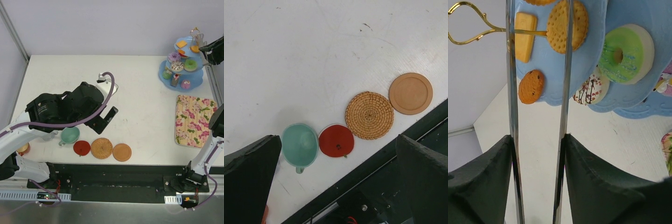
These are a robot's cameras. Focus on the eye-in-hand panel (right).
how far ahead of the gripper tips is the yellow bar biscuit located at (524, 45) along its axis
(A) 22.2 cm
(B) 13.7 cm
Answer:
B
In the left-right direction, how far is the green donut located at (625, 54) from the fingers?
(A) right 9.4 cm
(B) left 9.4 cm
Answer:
A
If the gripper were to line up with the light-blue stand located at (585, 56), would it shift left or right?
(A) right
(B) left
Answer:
A
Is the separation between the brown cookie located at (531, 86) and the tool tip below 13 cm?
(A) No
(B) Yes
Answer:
B
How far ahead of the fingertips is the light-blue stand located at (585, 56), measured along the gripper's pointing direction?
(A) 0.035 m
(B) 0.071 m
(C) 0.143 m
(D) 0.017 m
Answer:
B
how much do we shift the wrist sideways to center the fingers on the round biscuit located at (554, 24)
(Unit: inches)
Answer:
Right 0.6 in.
